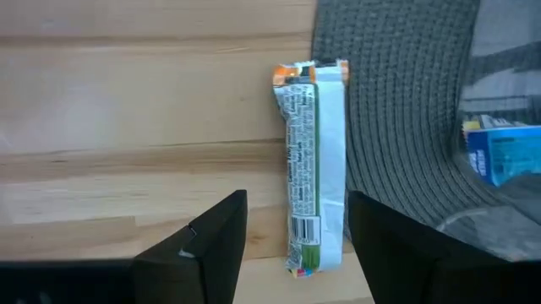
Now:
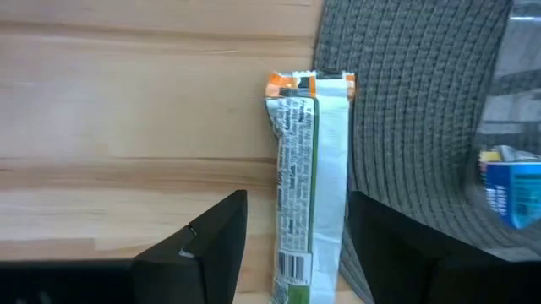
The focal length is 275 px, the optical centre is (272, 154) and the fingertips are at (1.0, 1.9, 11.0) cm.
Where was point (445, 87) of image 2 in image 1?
[429, 67]
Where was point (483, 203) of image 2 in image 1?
[467, 167]
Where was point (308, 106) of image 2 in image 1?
[309, 91]
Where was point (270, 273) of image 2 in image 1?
[284, 238]
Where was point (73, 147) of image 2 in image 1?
[113, 138]
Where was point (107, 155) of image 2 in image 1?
[141, 144]
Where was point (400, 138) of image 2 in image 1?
[391, 114]
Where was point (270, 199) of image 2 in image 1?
[282, 173]
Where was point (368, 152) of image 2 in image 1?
[364, 128]
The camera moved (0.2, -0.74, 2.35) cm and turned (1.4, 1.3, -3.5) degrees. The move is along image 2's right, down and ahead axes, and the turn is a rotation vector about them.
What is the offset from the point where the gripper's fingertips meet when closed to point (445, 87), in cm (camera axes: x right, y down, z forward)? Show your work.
In image 1: (429, 67)
Lens distortion: small
Corrected for the turn = (429, 67) rotated by (-1.4, -1.3, 3.5) degrees = (424, 85)
Shift in x = 424 - 445 = -21 px
Pixels from centre = 424 - 272 = 152 px
Depth = (focal length * move right - pixels from centre * move ahead) / shift = (275 * 0.2 - 152 * 2.35) / (-21) = (55 - 357.2) / (-21) = -302.2 / (-21) = 14.4 cm
Right of the camera ≈ 9.2 cm
Down from the camera ≈ -3.6 cm
Offset = (right, down, depth) - fingertips = (9.2, -3.6, 14.4) - (1.0, 1.9, 11.0) = (8.2, -5.5, 3.4) cm
Between the fingers? no
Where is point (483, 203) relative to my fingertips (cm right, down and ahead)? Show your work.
In image 1: (467, 167)
Lens distortion: small
Corrected for the turn = (467, 167) rotated by (-1.4, -1.3, 3.5) degrees = (457, 185)
Shift in x = 457 - 483 = -26 px
Pixels from centre = 457 - 272 = 185 px
Depth = (focal length * move right - pixels from centre * move ahead) / shift = (275 * 0.2 - 185 * 2.35) / (-26) = (55 - 434.75) / (-26) = -379.75 / (-26) = 14.6 cm
Right of the camera = (x - centre x) * depth / focal length = (483 - 272) * 14.6 / 275 = 11.2 cm
Down from the camera = (y - centre y) * depth / focal length = (203 - 154) * 14.6 / 275 = 2.6 cm
Offset = (right, down, depth) - fingertips = (11.2, 2.6, 14.6) - (1.0, 1.9, 11.0) = (10.2, 0.7, 3.6) cm
Between the fingers? no
